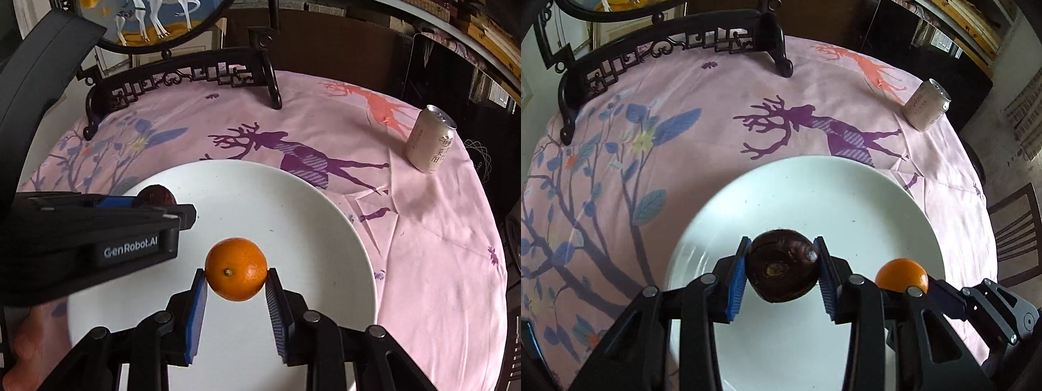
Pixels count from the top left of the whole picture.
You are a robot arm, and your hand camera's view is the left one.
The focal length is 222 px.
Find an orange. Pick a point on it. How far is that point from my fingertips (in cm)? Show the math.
Where the fingertips would meet: at (239, 280), depth: about 12.9 cm
Orange: at (236, 269), depth: about 10.0 cm
Ahead = object depth - fingertip depth = 10.0 - 12.9 = -2.9 cm
Right of the fingertips: about -0.2 cm
Down from the fingertips: about -1.3 cm
Distance = sqrt(ahead^2 + right^2 + down^2) = sqrt((-2.9)^2 + (-0.2)^2 + (-1.3)^2) = 3.2 cm
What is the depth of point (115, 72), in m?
1.007
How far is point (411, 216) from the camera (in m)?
0.189
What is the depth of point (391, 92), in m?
0.668
